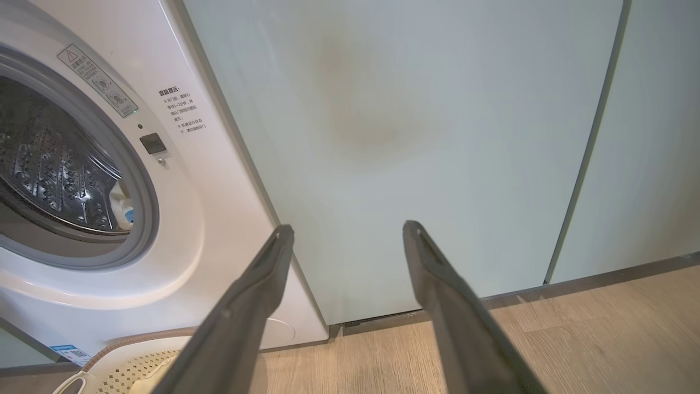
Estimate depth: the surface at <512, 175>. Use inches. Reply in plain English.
In this image, the depth of the surface at <512, 175> is roughly 13.7 in.
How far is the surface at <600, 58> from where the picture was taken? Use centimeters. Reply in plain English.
The surface at <600, 58> sits 27.5 cm from the camera.
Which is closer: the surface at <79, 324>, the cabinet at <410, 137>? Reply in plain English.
Measured from the camera, the closer of the surface at <79, 324> and the cabinet at <410, 137> is the cabinet at <410, 137>.
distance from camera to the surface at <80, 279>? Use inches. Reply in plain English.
Seen from the camera, the surface at <80, 279> lies at a depth of 17.0 in.
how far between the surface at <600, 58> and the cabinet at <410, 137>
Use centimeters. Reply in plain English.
A string stretched from the surface at <600, 58> to the cabinet at <410, 137> would measure 21.9 cm.
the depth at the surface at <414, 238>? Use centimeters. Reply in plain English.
The surface at <414, 238> lies at roughly 9.1 cm from the camera.
